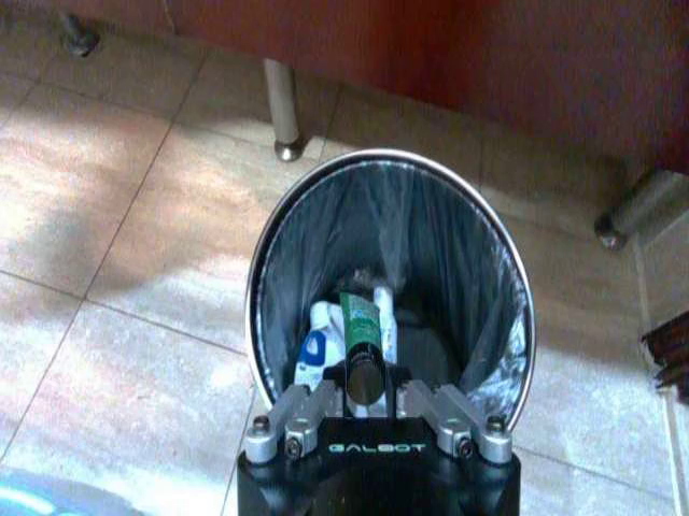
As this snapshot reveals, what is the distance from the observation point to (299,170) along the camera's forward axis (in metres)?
0.68

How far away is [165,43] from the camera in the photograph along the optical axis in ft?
2.58

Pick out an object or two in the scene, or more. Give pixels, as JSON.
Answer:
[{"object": "trash bin", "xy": [269, 258]}, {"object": "green tube", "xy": [360, 324]}]
